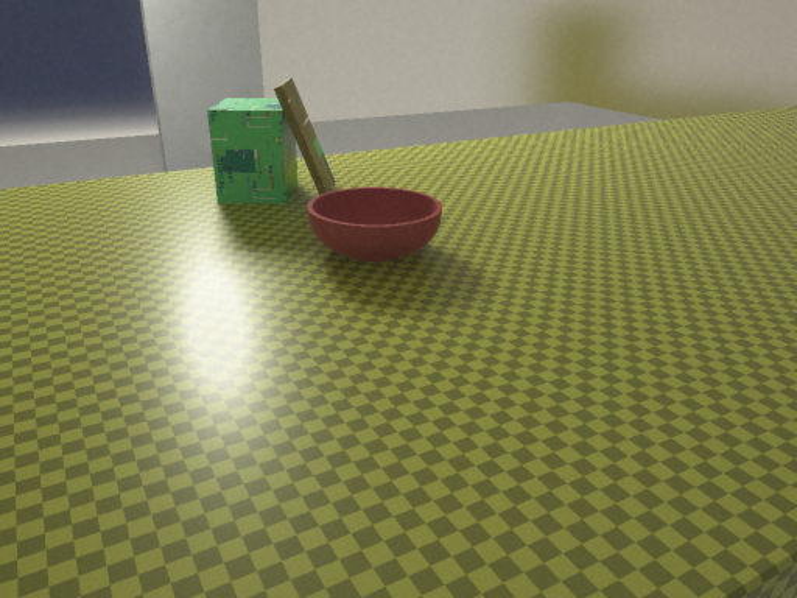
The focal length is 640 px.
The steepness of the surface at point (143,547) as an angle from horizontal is 0 degrees.
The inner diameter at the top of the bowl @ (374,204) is 89 mm.
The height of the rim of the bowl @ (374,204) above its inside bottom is 28 mm.
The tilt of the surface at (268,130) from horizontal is 90 degrees.
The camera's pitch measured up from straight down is 65 degrees.
